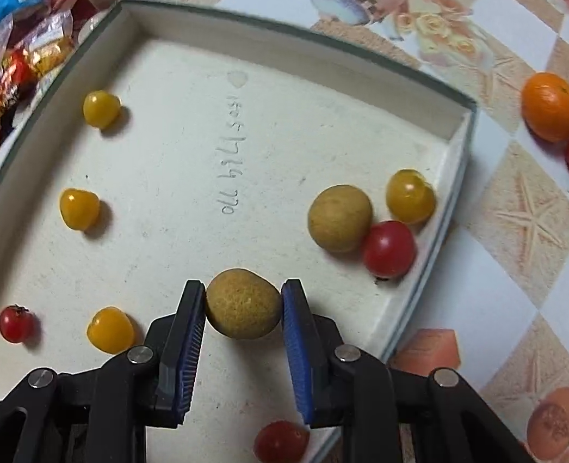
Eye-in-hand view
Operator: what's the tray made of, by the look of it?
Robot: It looks like smooth painted or coated metal or plastic, but I can't be certain which.
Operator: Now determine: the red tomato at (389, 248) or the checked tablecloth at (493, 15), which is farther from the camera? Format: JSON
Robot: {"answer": "checked tablecloth"}
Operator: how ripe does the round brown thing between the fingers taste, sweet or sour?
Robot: Can't tell its taste from a photo.
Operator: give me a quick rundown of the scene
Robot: A black two-finger gripper is over a pale tray with a grey-green rim, with a round brown fruit between its fingertips. Small yellow and red fruits and another brown one are spread around the tray. The tray sits on a checked cover with starfish patterns, and there's some colorful stuff at the top left.
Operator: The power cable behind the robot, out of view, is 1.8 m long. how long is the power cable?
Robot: 1.8 m
